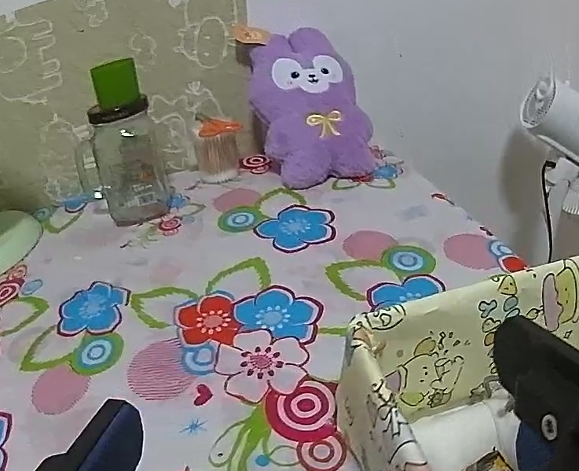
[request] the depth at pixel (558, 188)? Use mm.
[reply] about 709 mm
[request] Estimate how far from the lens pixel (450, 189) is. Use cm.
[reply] about 84.5 cm
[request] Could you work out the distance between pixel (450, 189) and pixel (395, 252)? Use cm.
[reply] about 45.0 cm
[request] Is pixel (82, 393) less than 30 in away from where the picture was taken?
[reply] yes
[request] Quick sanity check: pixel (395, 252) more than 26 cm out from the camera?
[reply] yes
